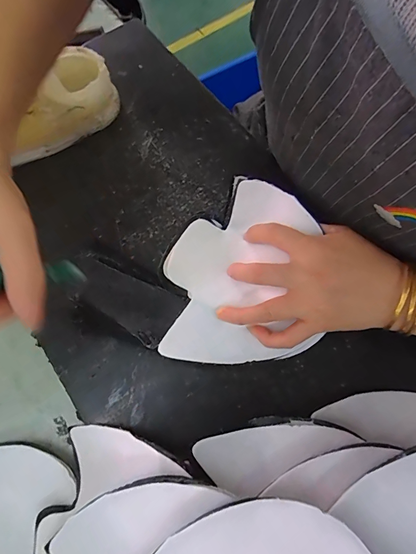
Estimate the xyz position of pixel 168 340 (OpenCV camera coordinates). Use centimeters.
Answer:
(-3.3, 5.4, 29.3)

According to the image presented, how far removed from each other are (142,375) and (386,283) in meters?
0.209

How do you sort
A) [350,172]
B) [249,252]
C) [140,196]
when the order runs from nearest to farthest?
[350,172]
[249,252]
[140,196]

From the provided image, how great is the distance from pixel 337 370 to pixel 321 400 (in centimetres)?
3.1

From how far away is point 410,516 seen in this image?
0.685 ft

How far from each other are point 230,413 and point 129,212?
0.216 meters

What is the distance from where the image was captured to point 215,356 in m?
0.289

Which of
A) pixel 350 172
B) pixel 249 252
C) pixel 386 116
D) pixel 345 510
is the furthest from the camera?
pixel 249 252

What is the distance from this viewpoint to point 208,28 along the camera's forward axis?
4.880ft

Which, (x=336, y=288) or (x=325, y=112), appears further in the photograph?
(x=336, y=288)

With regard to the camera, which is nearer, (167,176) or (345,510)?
(345,510)

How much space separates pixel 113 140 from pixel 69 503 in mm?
350

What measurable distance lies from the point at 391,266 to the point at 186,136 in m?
0.255

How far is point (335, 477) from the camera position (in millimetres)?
228

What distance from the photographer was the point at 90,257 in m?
0.329

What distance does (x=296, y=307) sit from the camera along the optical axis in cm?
26.3

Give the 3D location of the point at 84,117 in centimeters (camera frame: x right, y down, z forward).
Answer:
(-13.1, -16.9, 36.3)

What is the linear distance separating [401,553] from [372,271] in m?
0.174

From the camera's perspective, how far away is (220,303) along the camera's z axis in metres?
0.301

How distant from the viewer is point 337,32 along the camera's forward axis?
19.1cm

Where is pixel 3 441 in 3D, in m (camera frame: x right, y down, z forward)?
(-0.184, 0.148, 0.308)

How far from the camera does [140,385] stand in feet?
0.960

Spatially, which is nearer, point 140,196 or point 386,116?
point 386,116
